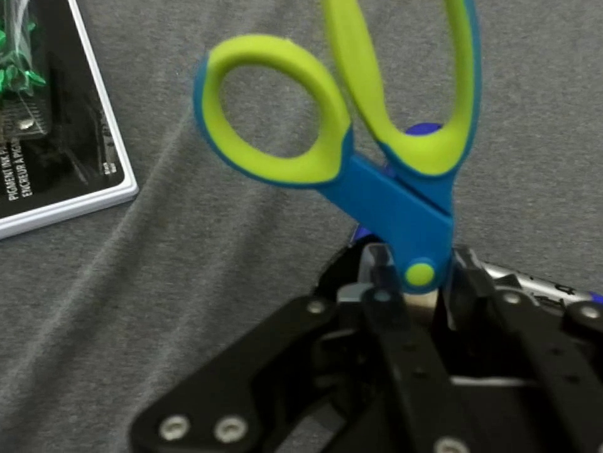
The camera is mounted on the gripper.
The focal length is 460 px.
depth reading for the spot at (x=469, y=263):
0.15 metres
the spot at (x=478, y=227)–the spot at (x=488, y=377) distance:
0.20 metres
camera depth of the spot at (x=505, y=388):
0.09 metres
camera-to-spot at (x=513, y=173) distance:
0.33 metres
